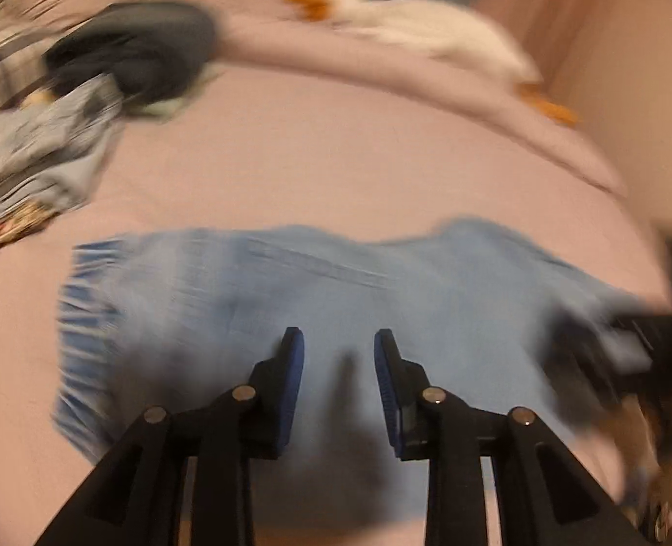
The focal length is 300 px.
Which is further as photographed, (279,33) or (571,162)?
(571,162)

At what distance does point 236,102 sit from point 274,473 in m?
0.305

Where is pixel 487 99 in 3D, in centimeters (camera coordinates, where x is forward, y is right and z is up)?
(39.9, 25.5, 29.1)

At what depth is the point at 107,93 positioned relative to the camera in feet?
0.525

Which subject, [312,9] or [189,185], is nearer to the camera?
[189,185]

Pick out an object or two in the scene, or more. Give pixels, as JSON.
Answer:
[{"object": "gathered waistband", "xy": [85, 314]}, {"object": "light blue pants", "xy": [263, 305]}]

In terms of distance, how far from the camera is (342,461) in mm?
112

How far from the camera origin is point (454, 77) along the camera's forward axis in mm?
387

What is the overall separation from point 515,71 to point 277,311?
71.4 cm

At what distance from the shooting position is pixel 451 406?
66 millimetres

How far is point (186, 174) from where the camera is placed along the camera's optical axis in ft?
0.600

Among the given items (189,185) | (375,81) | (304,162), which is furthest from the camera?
(375,81)

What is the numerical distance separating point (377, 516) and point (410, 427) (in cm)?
8.0

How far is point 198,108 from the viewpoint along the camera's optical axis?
0.232 meters

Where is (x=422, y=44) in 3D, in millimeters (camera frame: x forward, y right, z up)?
(424, 160, 423)

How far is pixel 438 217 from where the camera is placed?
237 millimetres

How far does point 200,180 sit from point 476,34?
0.635 m

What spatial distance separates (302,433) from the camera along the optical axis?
0.114 meters
